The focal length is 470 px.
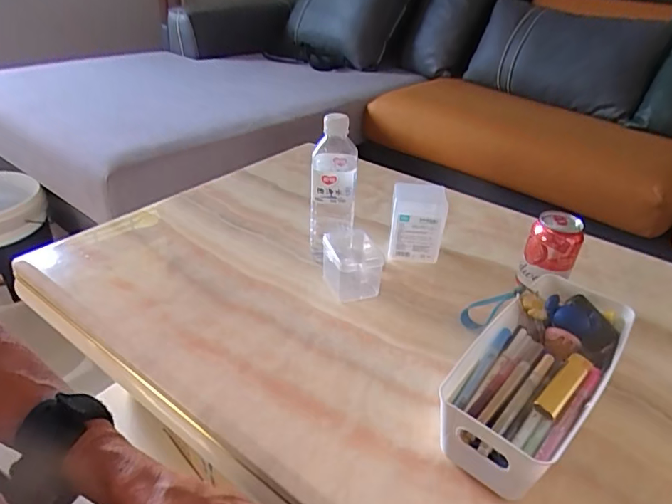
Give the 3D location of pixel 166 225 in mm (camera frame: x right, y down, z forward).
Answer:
(-276, -43, 771)

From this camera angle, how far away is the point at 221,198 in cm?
85.6

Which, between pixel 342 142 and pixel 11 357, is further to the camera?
pixel 342 142

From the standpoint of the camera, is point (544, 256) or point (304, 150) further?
point (304, 150)

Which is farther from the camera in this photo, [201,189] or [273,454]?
[201,189]

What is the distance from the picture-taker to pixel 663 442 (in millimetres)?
474

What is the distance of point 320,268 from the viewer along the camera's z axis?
2.267 feet

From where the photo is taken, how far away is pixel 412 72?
187.1 cm

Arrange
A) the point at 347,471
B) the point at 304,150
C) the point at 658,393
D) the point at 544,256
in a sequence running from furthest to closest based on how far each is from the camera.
the point at 304,150 > the point at 544,256 > the point at 658,393 > the point at 347,471

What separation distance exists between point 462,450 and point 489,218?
0.528m

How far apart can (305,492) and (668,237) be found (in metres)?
1.188

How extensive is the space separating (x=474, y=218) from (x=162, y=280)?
54.2cm

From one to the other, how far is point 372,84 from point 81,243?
1585 mm

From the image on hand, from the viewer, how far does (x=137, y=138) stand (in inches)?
48.35

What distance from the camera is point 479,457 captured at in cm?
40.3

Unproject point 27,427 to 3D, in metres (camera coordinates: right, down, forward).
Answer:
(-0.191, 0.109, 0.294)

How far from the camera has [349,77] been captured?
195.0 cm

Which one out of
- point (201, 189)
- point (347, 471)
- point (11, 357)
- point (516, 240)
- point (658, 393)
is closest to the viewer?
point (11, 357)

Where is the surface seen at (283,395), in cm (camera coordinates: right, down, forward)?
(-5.4, 14.9, 49.4)

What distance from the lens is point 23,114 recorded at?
1.319 meters

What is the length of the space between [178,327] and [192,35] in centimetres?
169.3

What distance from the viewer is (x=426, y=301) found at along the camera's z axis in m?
0.633

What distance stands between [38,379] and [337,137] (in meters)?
0.427
